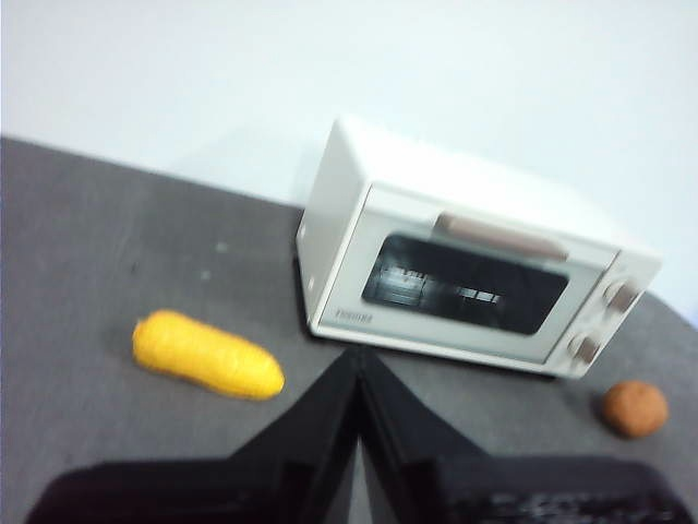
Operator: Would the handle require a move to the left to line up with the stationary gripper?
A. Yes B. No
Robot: A.
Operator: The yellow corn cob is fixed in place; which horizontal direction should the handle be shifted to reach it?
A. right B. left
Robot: B.
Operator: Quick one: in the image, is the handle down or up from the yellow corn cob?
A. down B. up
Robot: B.
